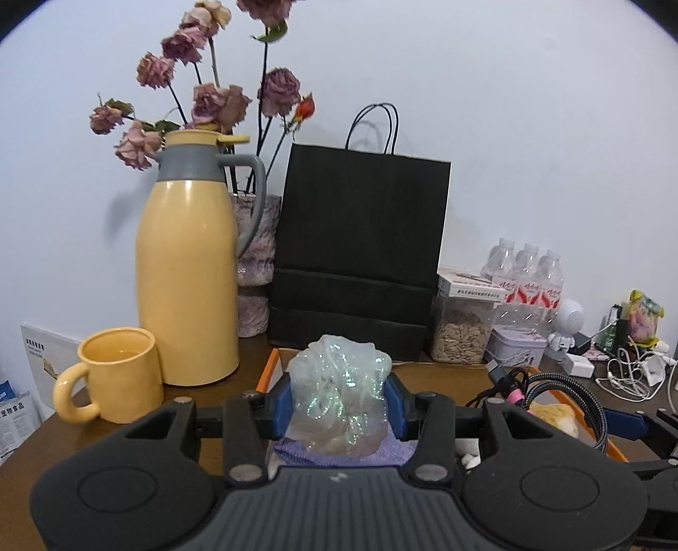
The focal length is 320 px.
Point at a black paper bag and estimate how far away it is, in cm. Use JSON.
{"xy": [358, 250], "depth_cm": 47.5}
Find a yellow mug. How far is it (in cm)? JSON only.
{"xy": [118, 374], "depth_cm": 25.0}
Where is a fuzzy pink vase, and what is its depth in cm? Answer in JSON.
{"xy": [256, 276], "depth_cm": 48.4}
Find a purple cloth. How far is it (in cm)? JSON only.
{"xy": [397, 453], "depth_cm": 23.0}
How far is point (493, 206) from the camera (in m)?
0.548
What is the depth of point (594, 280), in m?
0.578
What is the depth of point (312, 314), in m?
0.500
